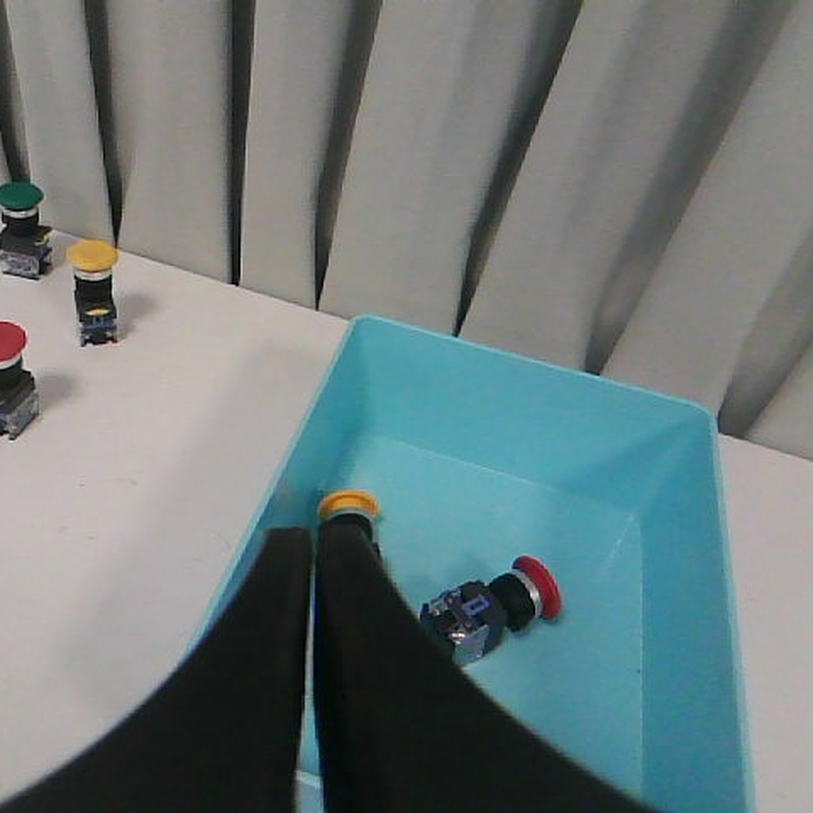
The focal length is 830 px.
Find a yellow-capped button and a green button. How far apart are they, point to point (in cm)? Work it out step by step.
Yellow-capped button: at (90, 254), depth ~ 63.7 cm
Green button: at (16, 195), depth ~ 69.7 cm
Difference across the image ~ 9.7 cm
Depth difference = 69.7 - 63.7 = 6.0 cm
Distance = sqrt(difference across the image**2 + depth difference**2) = sqrt(9.7**2 + 6.0**2) = 11.4 cm
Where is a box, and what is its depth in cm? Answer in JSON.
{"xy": [497, 456], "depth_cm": 61.3}
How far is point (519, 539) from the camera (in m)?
0.572
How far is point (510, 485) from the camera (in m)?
0.609
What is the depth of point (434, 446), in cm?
62.2
